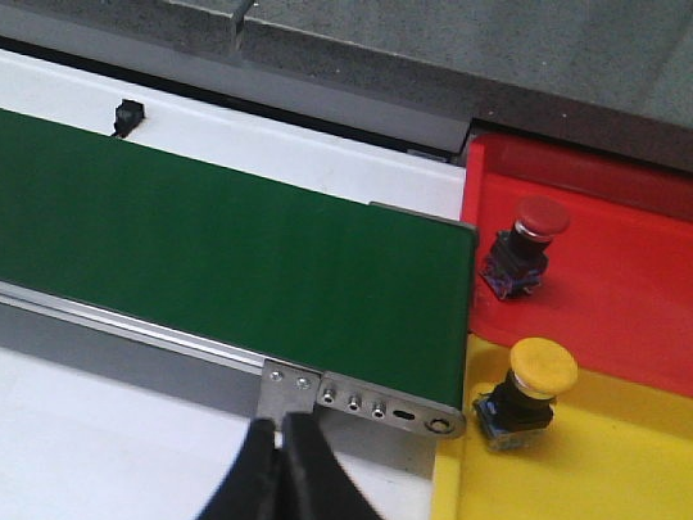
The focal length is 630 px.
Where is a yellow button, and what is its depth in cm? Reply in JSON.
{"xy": [546, 369], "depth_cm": 35.2}
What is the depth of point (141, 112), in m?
0.598
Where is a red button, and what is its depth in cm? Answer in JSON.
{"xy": [540, 215], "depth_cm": 44.0}
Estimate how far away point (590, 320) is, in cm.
48.2
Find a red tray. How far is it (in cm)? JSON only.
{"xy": [614, 295], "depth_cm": 50.3}
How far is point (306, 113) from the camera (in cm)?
61.7
